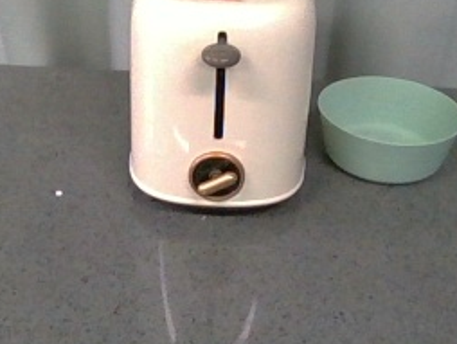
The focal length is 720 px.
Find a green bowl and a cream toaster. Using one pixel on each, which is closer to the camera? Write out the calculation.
Green bowl: pixel (378, 146), depth: about 55.3 cm
Cream toaster: pixel (218, 51), depth: about 44.8 cm
Comparison: 44.8 < 55.3
Answer: cream toaster
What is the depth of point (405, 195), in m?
0.574
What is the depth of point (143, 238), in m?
0.520
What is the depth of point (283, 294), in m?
0.470
